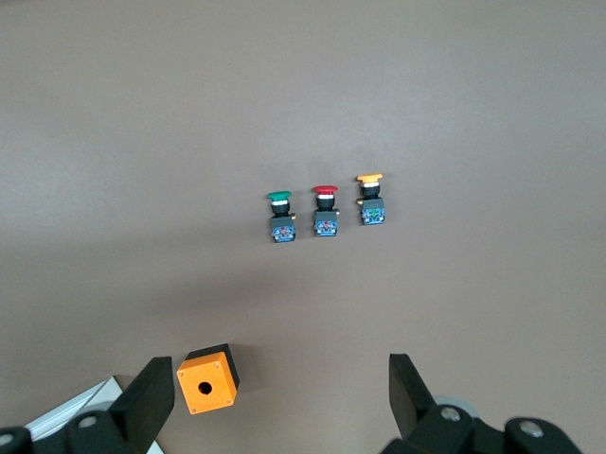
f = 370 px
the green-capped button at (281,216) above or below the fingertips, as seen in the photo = above
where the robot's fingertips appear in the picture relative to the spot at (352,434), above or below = above
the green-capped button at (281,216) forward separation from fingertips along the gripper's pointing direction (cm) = 41.8
